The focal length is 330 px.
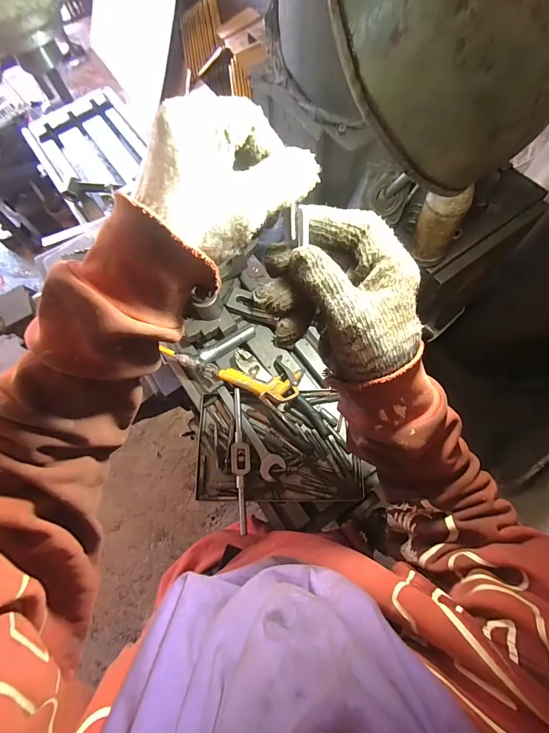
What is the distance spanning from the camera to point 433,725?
0.531 ft

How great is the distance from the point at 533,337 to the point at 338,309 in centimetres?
112.9

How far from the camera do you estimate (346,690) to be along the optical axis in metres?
0.164

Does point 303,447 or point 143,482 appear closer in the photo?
point 303,447

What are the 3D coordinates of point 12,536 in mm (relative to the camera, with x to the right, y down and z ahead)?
(-166, 108, 211)

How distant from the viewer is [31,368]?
7.75 inches

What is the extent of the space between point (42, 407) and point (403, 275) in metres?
0.260

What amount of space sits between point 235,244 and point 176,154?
57mm

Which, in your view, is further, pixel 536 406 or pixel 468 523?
pixel 536 406

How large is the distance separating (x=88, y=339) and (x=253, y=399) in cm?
36.7

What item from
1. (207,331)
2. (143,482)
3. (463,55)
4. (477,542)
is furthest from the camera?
(143,482)

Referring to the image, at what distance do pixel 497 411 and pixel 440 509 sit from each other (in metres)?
1.067

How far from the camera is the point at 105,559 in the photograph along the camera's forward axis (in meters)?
1.218

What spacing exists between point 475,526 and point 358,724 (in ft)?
0.653

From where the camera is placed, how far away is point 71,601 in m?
0.264

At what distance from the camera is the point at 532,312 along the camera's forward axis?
3.446 feet

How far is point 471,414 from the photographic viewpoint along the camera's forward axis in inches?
49.24

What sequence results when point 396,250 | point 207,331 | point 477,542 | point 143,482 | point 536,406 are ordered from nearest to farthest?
point 396,250, point 477,542, point 207,331, point 536,406, point 143,482

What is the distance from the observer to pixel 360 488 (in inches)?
18.96

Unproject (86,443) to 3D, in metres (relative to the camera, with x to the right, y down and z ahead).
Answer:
(-0.128, 0.052, 0.226)

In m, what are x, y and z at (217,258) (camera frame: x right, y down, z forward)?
(-0.035, -0.068, 0.209)

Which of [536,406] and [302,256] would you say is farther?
[536,406]

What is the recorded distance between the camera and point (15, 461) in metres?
0.201
